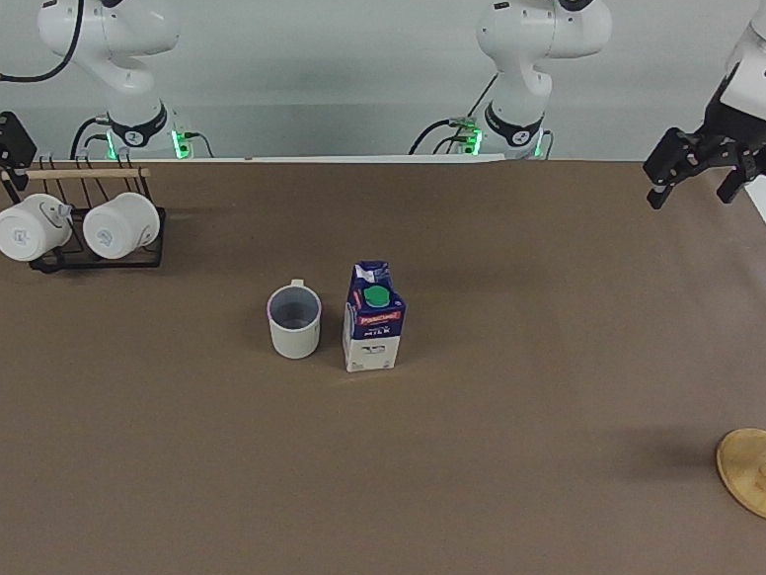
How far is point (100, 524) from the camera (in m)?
0.824
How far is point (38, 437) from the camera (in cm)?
89.7
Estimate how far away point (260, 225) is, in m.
1.143
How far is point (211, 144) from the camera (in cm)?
199.4
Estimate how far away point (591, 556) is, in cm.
81.1
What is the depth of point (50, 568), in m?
0.793
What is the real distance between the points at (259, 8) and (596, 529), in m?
1.444
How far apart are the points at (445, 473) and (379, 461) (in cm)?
9.7
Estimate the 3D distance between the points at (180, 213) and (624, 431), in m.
0.847
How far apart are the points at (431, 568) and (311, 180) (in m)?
0.732
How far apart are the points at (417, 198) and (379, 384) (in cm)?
41.5
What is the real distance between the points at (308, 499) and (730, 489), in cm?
60.4
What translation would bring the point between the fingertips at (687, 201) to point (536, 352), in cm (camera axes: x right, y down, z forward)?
-8.9, 21.3, 26.9
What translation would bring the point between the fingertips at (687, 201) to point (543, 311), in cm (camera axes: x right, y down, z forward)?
-6.1, 14.9, 31.7
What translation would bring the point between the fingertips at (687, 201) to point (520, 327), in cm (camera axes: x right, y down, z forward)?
-10.6, 17.5, 29.9
